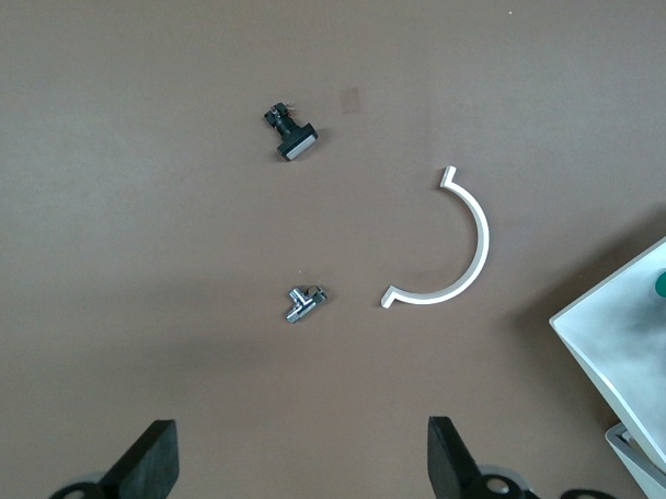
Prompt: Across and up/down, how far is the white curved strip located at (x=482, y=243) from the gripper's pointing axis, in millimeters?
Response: The sideways and vertical offset from the gripper's axis to the white curved strip located at (x=482, y=243) is 199 mm to the right and 60 mm up.

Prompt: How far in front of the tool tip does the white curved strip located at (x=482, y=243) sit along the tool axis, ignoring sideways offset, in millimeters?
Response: The white curved strip located at (x=482, y=243) is 377 mm ahead.

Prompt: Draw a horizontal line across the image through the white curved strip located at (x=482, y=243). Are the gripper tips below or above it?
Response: The gripper tips appear below the white curved strip located at (x=482, y=243) in the image.

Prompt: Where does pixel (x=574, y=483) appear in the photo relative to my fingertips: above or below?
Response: Pixel (x=574, y=483) appears below the fingertips in the photo.

